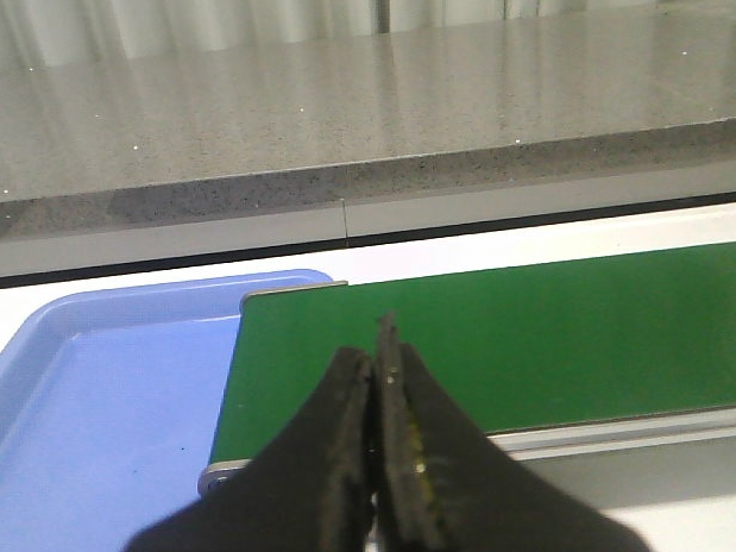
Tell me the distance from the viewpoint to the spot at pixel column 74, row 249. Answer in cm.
That's 60.4 centimeters.

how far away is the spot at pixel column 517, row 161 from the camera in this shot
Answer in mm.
Around 573 millimeters.

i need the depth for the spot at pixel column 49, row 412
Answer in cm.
About 45.0 centimeters from the camera.

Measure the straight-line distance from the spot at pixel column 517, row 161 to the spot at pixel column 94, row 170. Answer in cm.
Straight line: 43.7 centimeters.

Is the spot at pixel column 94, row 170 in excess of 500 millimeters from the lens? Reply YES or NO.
YES

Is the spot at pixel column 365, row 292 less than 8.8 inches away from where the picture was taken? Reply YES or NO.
NO

